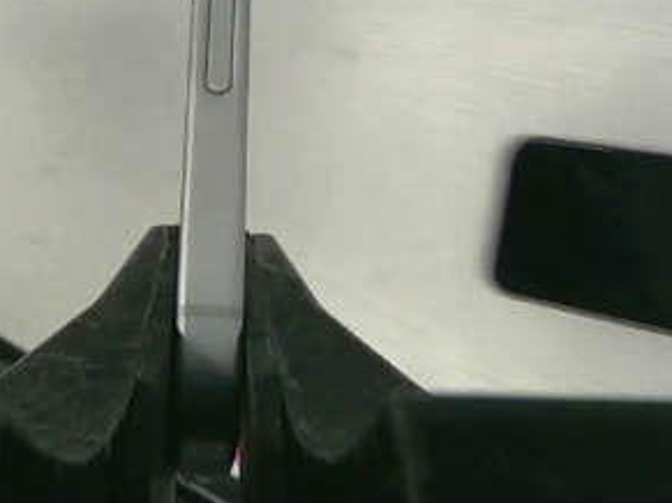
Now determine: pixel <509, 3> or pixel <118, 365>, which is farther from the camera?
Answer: pixel <509, 3>
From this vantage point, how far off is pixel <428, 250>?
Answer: around 16.8 inches
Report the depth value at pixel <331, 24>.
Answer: around 17.5 inches
